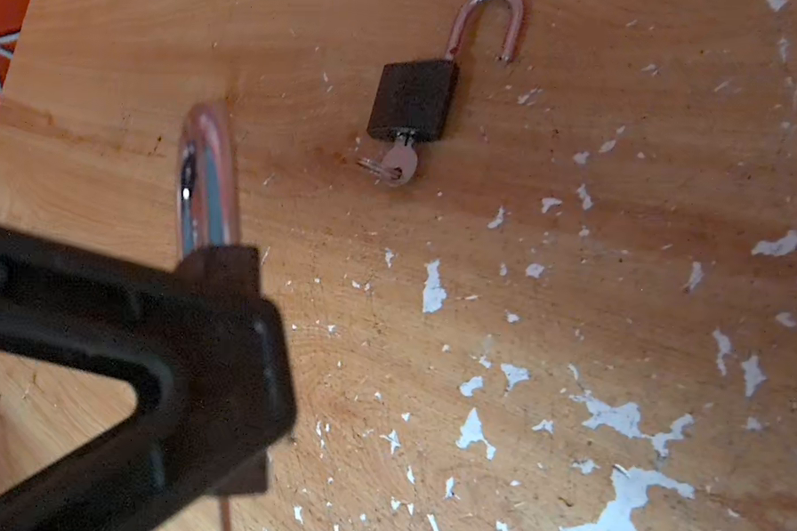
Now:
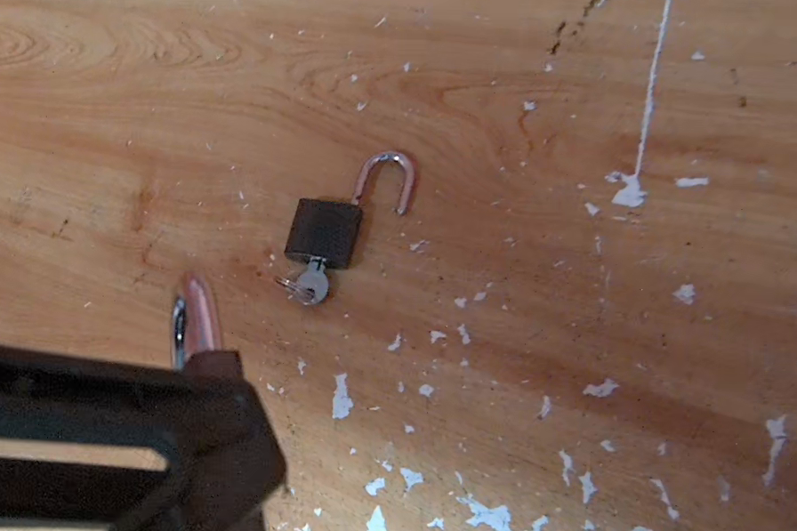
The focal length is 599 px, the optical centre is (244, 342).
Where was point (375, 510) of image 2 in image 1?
[471, 413]
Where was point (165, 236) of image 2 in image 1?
[248, 136]
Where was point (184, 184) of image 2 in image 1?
[268, 77]
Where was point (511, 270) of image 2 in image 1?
[652, 106]
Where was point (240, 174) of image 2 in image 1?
[324, 54]
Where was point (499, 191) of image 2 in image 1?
[637, 6]
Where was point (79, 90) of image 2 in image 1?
[169, 0]
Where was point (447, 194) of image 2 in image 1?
[567, 25]
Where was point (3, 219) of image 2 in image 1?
[107, 146]
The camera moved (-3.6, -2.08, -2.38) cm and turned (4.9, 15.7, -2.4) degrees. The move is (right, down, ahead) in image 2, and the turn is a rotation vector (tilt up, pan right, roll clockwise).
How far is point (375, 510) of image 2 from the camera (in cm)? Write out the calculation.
In image 1: (471, 413)
Lens distortion: small, but non-square pixels can throw off triangulation
Depth by eye ~ 25.3 cm
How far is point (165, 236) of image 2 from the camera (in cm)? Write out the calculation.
In image 1: (248, 136)
Lens distortion: small, but non-square pixels can throw off triangulation
Depth by eye ~ 34.4 cm
